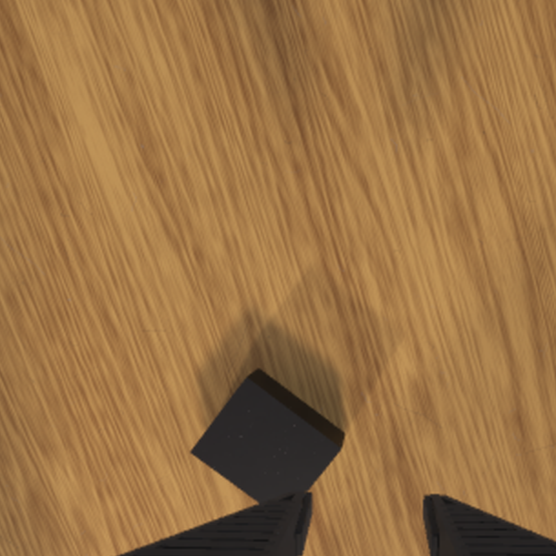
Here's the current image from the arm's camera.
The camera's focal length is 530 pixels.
Operator: How far would I have to move to get from pixel (41, 268) to the block at (268, 440) in a straight line in inches?
Robot: 4.9 in
Operator: What distance is the block at (268, 440) from the camera at in inches?
Robot: 8.4 in
Operator: How much is the distance from pixel (374, 152) to pixel (555, 110) in inches?
Robot: 2.9 in
Operator: Which is closer to the camera if you compare pixel (555, 110) and pixel (88, 199)?
Robot: pixel (555, 110)
Operator: how about pixel (429, 325), is it farther than 6 in from the camera
Robot: yes
Operator: depth from camera for pixel (97, 533)
Report lengths in inches.
Robot: 9.9 in
